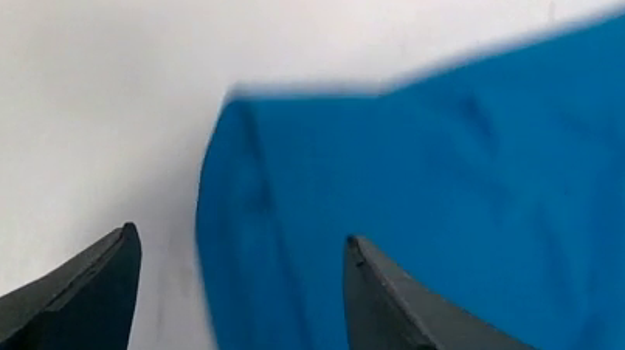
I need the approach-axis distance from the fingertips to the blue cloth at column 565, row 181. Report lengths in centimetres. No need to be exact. 12
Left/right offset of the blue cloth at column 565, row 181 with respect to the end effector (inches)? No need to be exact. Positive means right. +6
